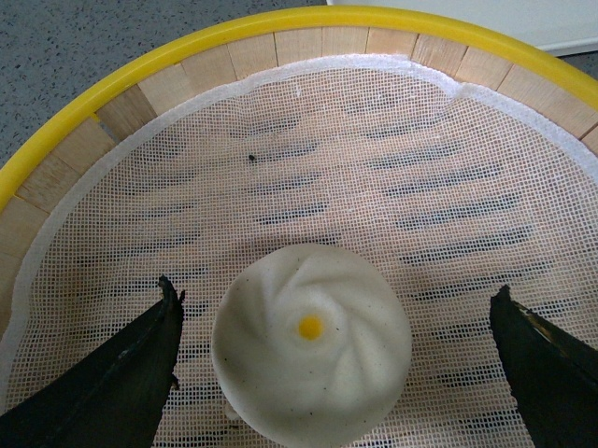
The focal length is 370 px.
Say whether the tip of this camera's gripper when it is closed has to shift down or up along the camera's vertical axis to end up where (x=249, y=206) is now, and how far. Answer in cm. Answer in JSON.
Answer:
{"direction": "up", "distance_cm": 3.0}

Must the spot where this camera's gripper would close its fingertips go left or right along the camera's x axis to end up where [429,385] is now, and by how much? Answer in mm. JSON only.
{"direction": "right", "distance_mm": 32}

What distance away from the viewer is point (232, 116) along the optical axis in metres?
0.152

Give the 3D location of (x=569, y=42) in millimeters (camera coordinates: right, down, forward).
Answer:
(144, -100, 197)

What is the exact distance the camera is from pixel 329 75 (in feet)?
0.484

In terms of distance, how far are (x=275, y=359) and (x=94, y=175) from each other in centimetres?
9.9

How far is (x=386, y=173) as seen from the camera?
0.487ft

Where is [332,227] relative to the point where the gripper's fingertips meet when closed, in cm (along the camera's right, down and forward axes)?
(0.4, -2.2, 4.0)

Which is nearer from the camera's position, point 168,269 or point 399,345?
point 399,345

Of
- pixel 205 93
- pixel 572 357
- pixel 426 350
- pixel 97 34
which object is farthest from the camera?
pixel 97 34

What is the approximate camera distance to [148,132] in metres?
0.145

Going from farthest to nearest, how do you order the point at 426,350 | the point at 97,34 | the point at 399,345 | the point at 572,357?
the point at 97,34, the point at 426,350, the point at 399,345, the point at 572,357

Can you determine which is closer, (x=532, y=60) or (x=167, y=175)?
(x=532, y=60)

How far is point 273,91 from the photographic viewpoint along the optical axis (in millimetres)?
150

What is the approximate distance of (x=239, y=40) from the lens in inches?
5.25

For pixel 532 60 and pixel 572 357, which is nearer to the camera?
pixel 572 357

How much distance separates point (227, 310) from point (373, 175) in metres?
0.082

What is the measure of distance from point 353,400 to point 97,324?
91 mm

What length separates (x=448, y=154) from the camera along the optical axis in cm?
14.9

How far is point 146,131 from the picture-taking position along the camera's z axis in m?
0.144

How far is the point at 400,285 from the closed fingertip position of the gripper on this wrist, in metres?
0.039

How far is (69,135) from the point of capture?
0.406 ft

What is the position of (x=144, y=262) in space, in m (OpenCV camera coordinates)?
(-0.057, 0.012, 0.137)

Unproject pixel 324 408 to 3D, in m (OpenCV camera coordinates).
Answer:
(0.006, 0.042, 0.087)

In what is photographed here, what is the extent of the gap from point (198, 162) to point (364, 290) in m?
0.089

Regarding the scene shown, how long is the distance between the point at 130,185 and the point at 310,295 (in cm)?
9.2

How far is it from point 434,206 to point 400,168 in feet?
0.067
